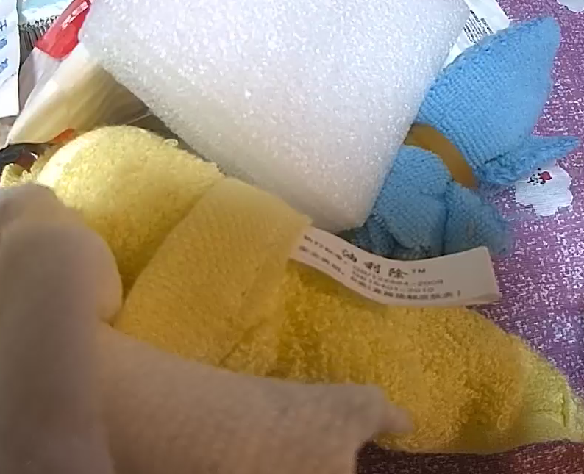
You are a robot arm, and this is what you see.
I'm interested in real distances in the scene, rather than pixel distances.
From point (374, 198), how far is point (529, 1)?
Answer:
13.8 centimetres
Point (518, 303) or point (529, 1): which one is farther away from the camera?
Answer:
Point (529, 1)
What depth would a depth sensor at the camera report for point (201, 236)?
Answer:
6.9 centimetres
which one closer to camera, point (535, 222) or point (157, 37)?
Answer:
Point (157, 37)
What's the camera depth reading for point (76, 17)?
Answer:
9.0 centimetres
